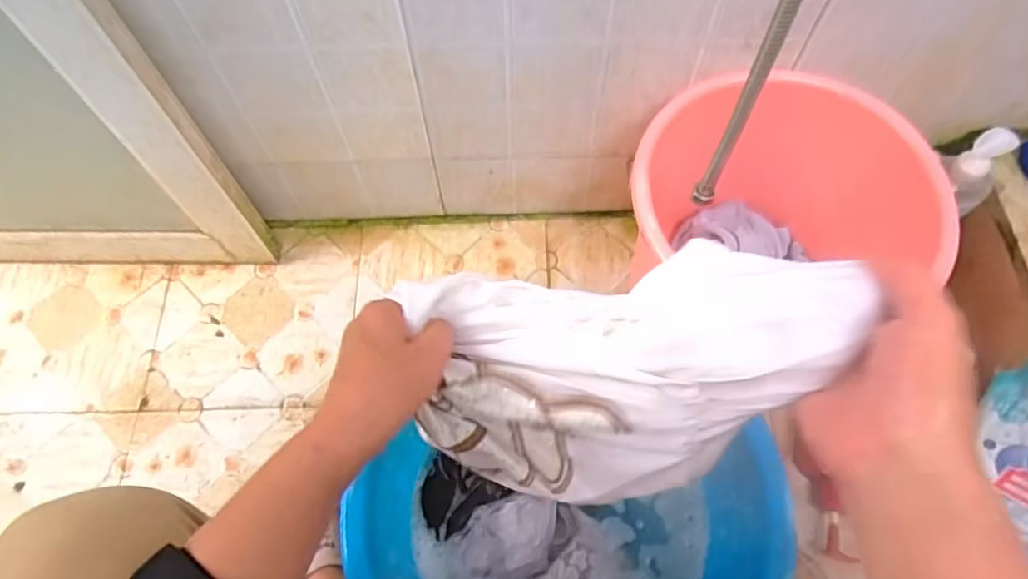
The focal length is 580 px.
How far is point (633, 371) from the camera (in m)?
0.33
